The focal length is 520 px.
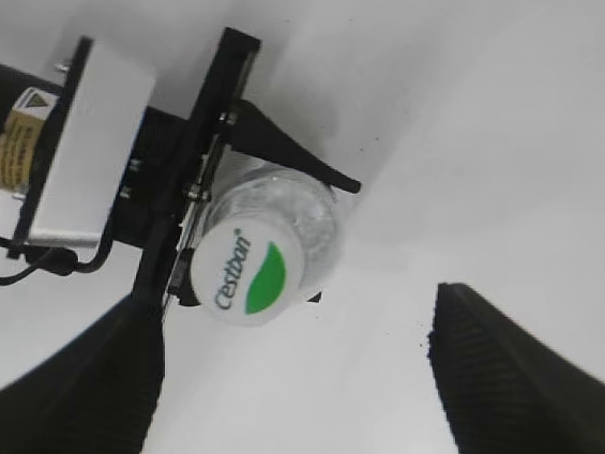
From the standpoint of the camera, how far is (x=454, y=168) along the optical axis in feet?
1.021

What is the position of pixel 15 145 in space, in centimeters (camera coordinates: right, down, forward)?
(-12.4, -3.6, 23.0)

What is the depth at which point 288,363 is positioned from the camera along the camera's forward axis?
0.336 metres

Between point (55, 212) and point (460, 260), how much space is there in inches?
9.05

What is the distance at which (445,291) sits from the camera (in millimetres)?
113

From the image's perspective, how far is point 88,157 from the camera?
0.171 m

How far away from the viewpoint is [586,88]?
297mm

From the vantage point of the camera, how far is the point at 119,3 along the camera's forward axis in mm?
315

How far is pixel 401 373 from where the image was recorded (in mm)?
331

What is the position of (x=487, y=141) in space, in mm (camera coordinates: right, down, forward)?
(108, -50, 307)

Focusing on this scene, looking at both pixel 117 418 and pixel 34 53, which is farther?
pixel 34 53

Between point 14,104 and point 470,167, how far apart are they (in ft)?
0.786

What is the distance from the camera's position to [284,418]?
0.342 metres

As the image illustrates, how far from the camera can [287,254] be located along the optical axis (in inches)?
5.75

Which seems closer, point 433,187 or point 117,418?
point 117,418

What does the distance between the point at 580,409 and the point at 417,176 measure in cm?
25.0

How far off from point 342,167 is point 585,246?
0.149m

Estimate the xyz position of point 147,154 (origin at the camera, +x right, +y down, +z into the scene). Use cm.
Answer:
(-6.7, -3.1, 22.6)

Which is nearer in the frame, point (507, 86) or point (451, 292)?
point (451, 292)

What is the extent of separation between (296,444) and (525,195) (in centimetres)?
21.1

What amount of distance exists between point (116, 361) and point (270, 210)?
70 millimetres
